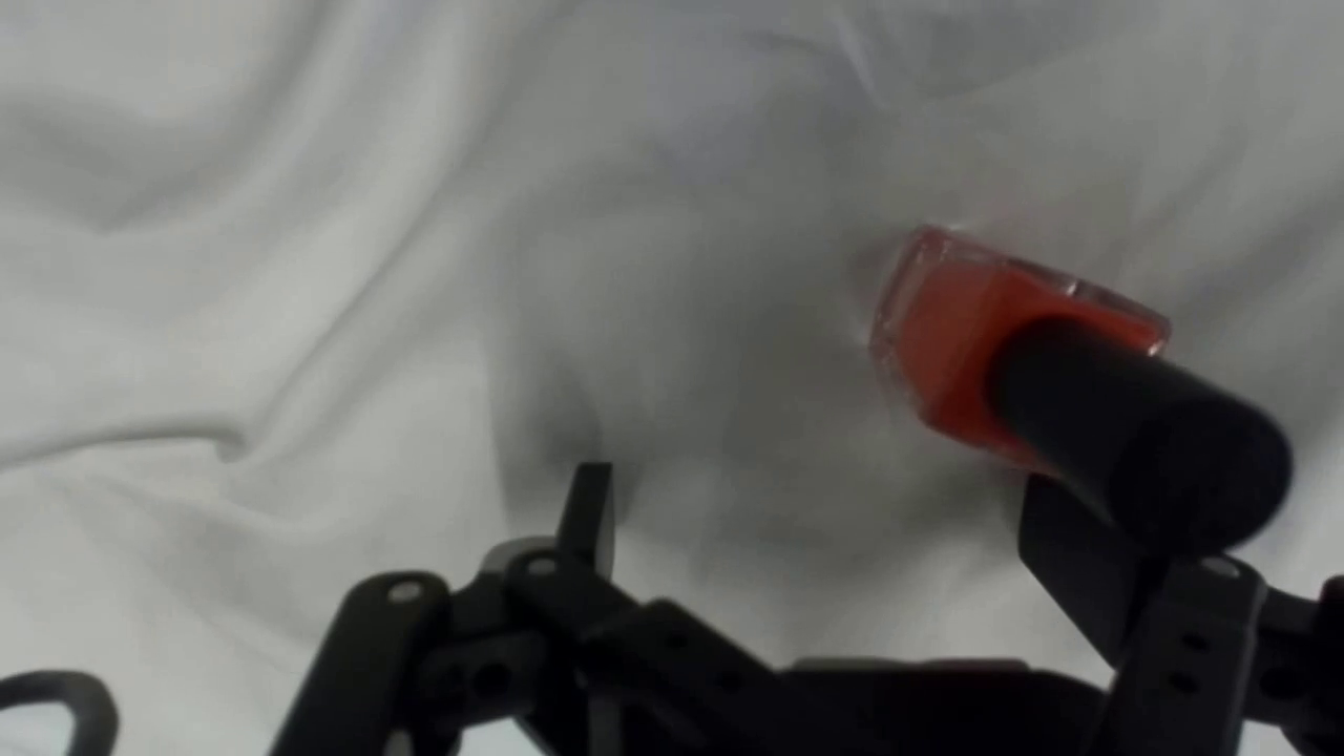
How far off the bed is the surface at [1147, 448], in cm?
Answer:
7.4 cm.
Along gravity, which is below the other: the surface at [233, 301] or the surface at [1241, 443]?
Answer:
The surface at [233, 301].
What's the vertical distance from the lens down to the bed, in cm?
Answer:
14.6 cm.
